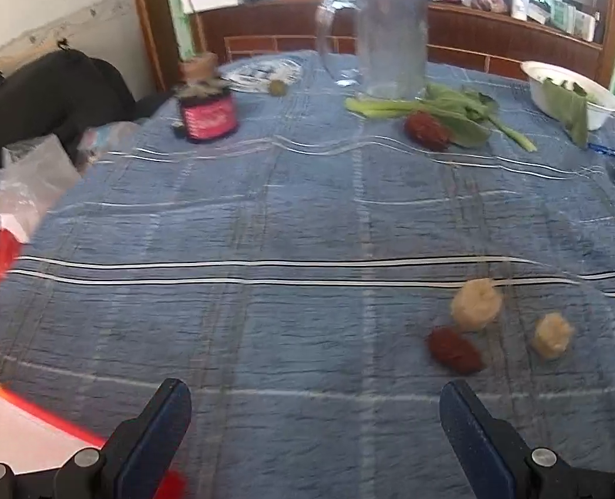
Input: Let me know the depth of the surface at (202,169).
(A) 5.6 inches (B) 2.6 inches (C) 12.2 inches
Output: C
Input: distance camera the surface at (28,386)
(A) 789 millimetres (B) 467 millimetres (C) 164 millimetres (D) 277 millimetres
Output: C
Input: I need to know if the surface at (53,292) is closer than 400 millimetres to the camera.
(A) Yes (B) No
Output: A
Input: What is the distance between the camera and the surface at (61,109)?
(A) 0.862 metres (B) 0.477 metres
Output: A
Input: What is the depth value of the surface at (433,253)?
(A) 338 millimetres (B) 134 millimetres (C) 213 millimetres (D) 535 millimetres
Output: C
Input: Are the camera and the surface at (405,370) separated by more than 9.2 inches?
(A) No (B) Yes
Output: A
